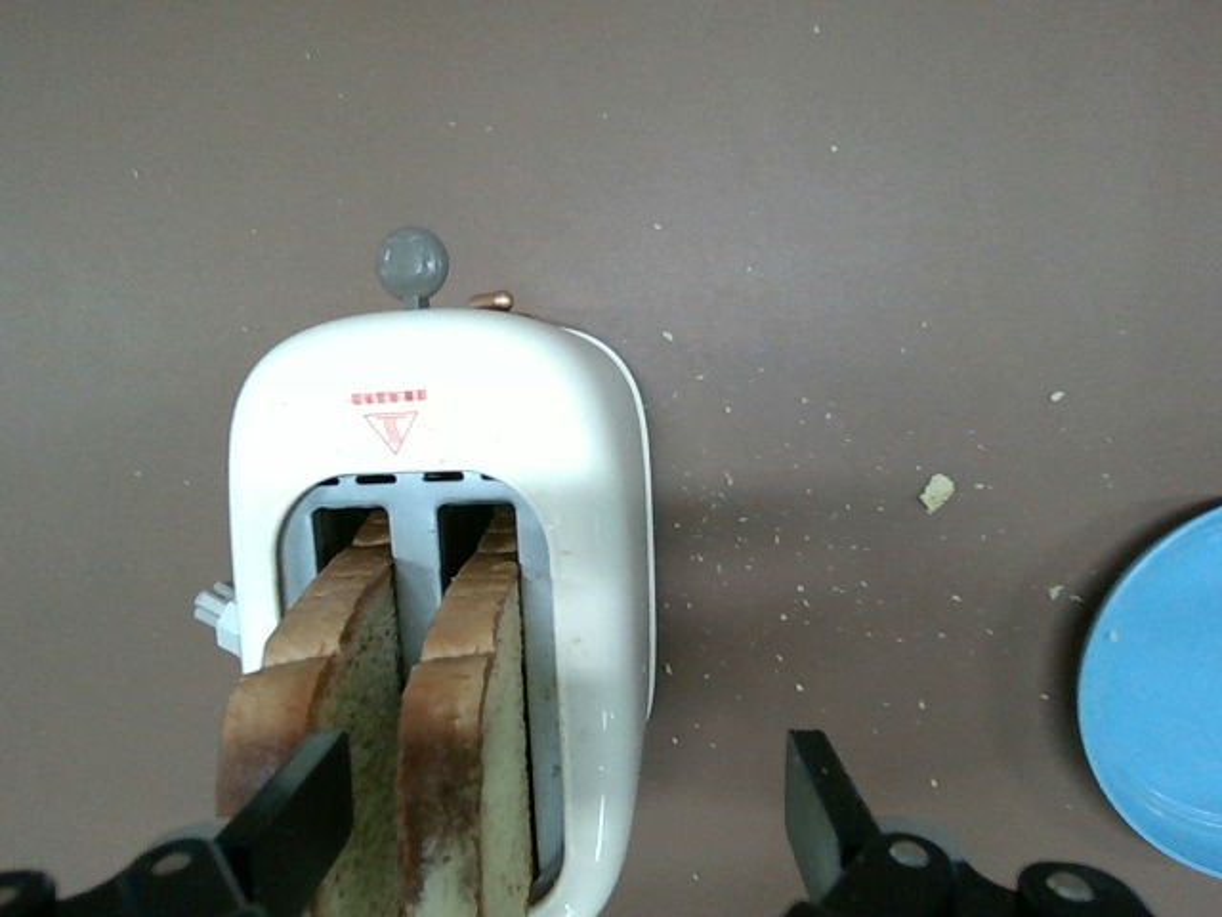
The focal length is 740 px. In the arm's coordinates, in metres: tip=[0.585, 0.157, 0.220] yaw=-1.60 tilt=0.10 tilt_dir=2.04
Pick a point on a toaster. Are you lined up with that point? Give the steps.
Toaster: at (592, 480)
Spot straight below the gripper: (604, 633)
Offset right in the picture ≈ -0.002 m
Offset up in the picture ≈ 0.048 m
Picture right, in the arm's axes = (cos(yaw), sin(yaw)) = (cos(-1.60), sin(-1.60)) = (-0.029, -1.000)
Picture up, in the arm's axes = (-sin(yaw), cos(yaw)) = (1.000, -0.029)
Move = offset right * picture right + offset up * picture up = -0.002 * (-0.029, -1.000) + 0.048 * (1.000, -0.029) = (0.048, 0.001) m
New position = tip + move = (0.585, 0.157) + (0.048, 0.001) = (0.633, 0.158) m
Distance to move = sqrt(0.048^2 + 0.001^2) = 0.048 m
Lined up (within 0.02 m)? 0.048 >= 0.02, so no
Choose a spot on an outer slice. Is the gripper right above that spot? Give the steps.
Outer slice: at (325, 679)
Spot straight below the gripper: (604, 633)
Offset right in the picture ≈ -0.063 m
Offset up in the picture ≈ 0.008 m, after correcting for the viewing angle (in raw pixels, the point is below the landing spot)
Picture right, in the arm's axes = (cos(yaw), sin(yaw)) = (cos(-1.60), sin(-1.60)) = (-0.029, -1.000)
Picture up, in the arm's axes = (-sin(yaw), cos(yaw)) = (1.000, -0.029)
Move = offset right * picture right + offset up * picture up = -0.063 * (-0.029, -1.000) + 0.008 * (1.000, -0.029) = (0.010, 0.063) m
New position = tip + move = (0.585, 0.157) + (0.010, 0.063) = (0.595, 0.220) m
Distance to move = sqrt(0.010^2 + 0.063^2) = 0.064 m
Lined up (within 0.02 m)? 0.064 >= 0.02, so no
